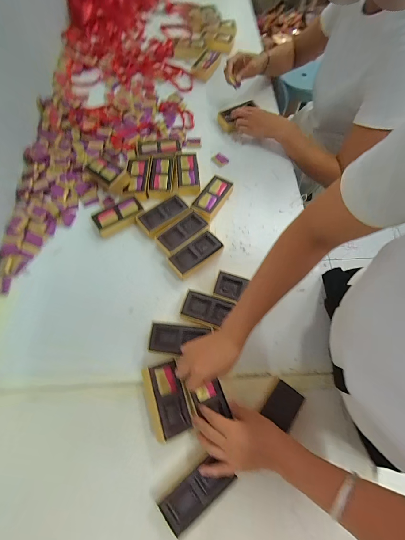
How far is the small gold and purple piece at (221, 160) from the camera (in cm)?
65.9
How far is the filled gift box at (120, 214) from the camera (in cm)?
56.1
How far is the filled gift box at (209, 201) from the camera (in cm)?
58.8
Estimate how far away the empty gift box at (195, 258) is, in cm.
53.1
